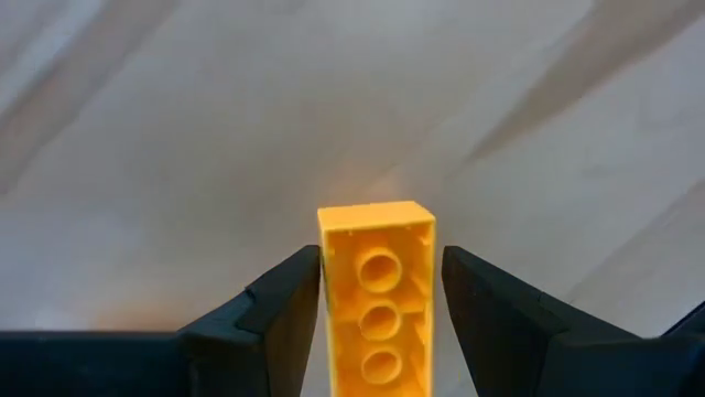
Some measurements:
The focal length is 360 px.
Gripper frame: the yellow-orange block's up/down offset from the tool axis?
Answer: down 0.005 m
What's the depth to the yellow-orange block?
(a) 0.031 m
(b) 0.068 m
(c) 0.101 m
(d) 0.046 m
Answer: (c)
